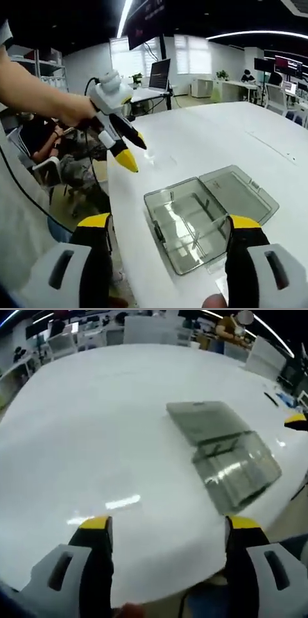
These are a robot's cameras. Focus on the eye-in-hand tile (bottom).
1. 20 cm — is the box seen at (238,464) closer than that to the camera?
No.
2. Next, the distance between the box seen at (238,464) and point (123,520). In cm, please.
Straight line: 24 cm.
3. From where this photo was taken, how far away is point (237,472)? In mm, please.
Approximately 232 mm.
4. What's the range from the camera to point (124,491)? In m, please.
0.20 m from the camera.
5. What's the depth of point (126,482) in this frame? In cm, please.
The camera is 21 cm from point (126,482).
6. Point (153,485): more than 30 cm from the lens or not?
No.
